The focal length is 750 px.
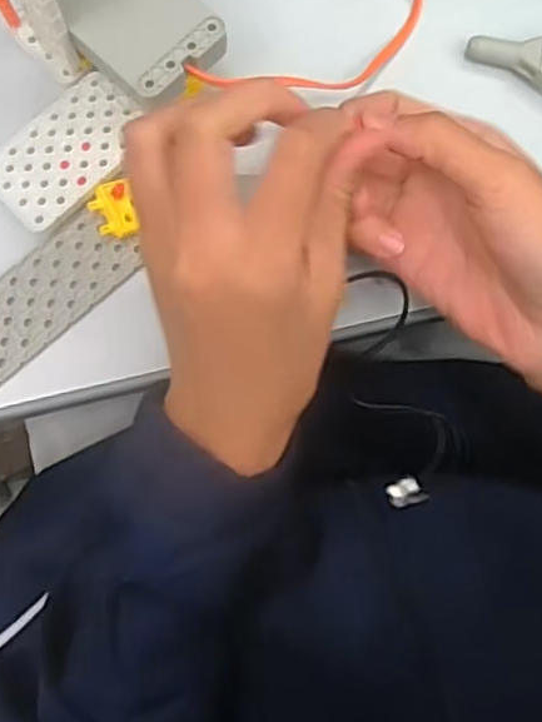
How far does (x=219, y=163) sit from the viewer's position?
0.226 m

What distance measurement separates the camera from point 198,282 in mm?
238

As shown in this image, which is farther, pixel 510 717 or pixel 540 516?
pixel 540 516

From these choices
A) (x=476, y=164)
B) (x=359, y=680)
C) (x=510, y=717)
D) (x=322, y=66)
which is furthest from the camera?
(x=322, y=66)

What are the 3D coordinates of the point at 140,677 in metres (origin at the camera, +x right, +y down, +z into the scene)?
(-0.049, 0.114, 0.306)

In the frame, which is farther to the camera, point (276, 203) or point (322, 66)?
point (322, 66)

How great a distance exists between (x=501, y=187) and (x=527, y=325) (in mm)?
57

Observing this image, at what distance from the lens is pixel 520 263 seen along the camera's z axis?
26.9 centimetres

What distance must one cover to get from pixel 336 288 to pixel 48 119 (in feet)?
0.559

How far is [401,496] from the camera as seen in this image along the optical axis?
345 mm

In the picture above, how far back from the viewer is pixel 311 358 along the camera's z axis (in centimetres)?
27.4

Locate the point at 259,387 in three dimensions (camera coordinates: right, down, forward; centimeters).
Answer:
(-0.4, 0.8, 27.2)

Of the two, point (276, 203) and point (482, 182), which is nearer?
point (276, 203)

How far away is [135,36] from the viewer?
11.99 inches

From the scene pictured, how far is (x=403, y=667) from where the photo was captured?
1.049 ft

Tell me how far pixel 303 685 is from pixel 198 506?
84 millimetres

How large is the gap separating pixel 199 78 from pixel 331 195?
0.347 feet

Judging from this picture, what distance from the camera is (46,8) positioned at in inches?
11.16

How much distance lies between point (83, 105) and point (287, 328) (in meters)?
0.166

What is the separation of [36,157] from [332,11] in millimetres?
163

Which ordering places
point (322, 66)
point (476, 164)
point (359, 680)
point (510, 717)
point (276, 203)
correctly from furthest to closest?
point (322, 66)
point (359, 680)
point (510, 717)
point (476, 164)
point (276, 203)

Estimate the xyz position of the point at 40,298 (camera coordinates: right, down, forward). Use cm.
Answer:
(-10.2, -2.9, 33.2)

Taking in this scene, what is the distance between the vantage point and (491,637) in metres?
0.315
